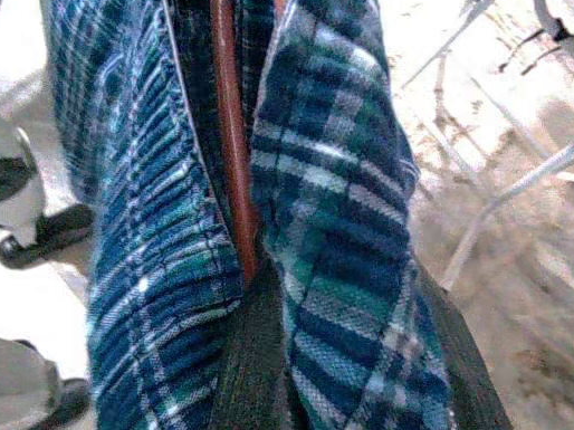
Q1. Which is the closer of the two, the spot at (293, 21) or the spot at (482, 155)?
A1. The spot at (293, 21) sits closer.

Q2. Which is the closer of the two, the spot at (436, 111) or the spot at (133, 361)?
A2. The spot at (133, 361) sits closer.

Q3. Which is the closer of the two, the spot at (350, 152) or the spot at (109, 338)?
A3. The spot at (350, 152) sits closer.

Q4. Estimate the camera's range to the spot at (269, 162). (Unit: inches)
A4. That's 2.6 inches.

